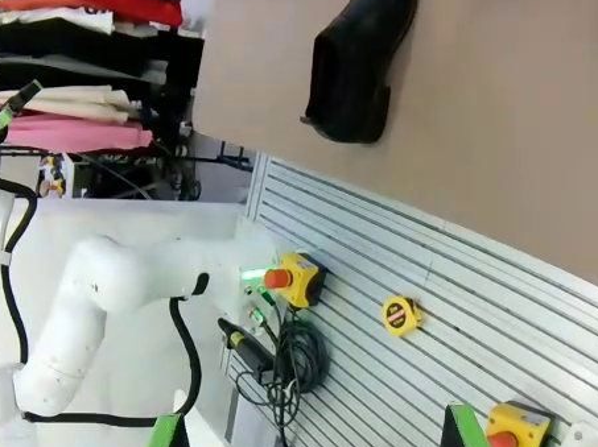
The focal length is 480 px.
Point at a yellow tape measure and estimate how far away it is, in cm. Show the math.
Position in the image: (401, 313)
Edges: (392, 296), (410, 332)
Span in pixels = √((410 − 392)² + (332 − 296)²) = 40 px
Real span ≈ 6.1 cm
Depth = focal length × real span ÷ span in pixels = 480 × 6.1 ÷ 40 = 73.2 cm
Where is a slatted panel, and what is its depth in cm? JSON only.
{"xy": [481, 352], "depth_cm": 63.2}
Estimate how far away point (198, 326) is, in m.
2.265
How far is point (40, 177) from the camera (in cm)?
328.5
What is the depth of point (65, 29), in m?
1.386
